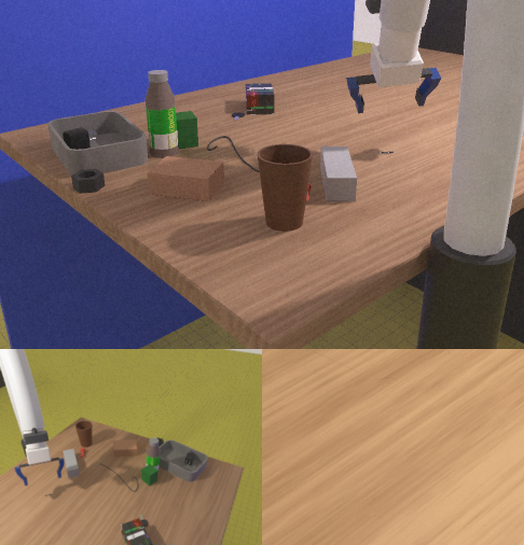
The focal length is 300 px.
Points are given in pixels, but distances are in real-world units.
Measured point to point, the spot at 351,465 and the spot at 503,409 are 5.7 in apart.
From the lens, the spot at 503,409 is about 10.9 in away.
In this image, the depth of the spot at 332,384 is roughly 10.1 in.
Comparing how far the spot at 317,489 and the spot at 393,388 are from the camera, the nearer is the spot at 317,489.
